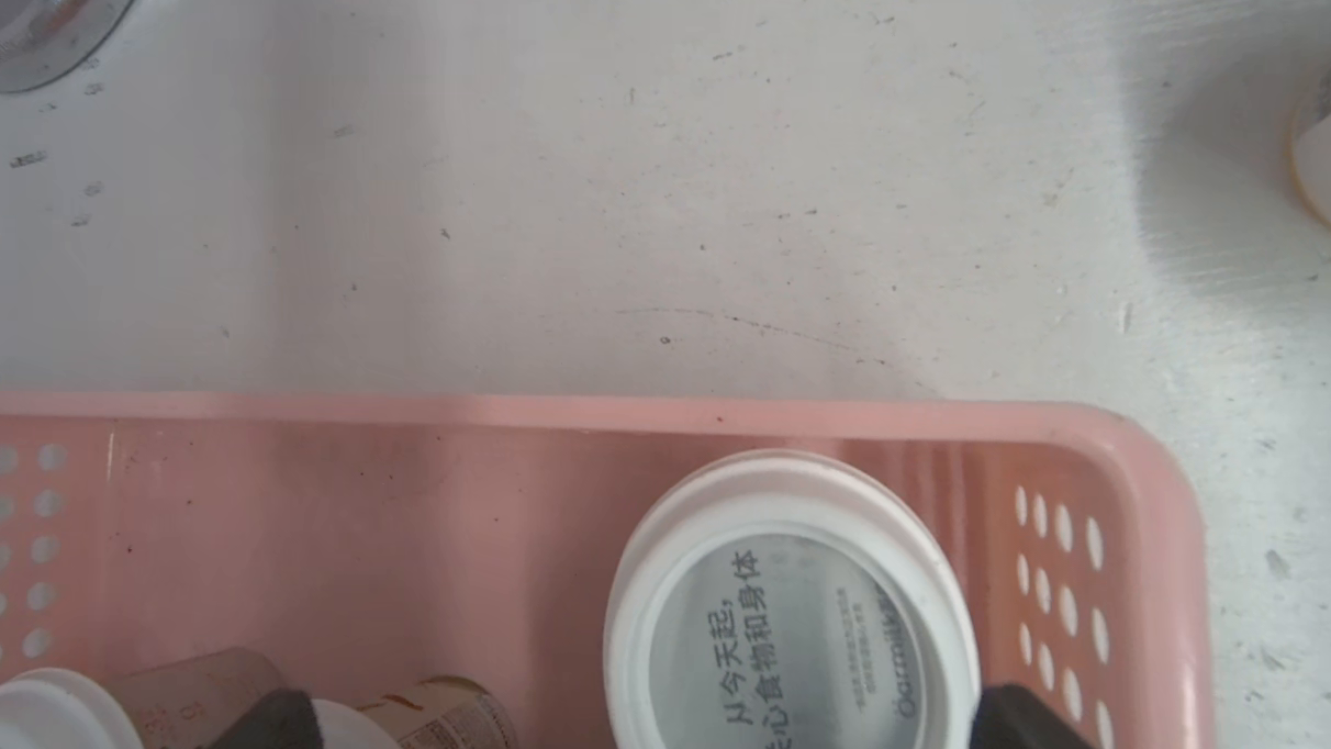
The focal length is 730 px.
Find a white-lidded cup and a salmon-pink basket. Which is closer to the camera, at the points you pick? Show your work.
White-lidded cup: at (790, 641), depth ≈ 13.7 cm
Salmon-pink basket: at (394, 540), depth ≈ 24.4 cm
Comparison: 13.7 < 24.4
Closer to the camera: white-lidded cup
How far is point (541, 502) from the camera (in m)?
0.231
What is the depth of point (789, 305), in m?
0.216
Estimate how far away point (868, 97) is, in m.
0.216
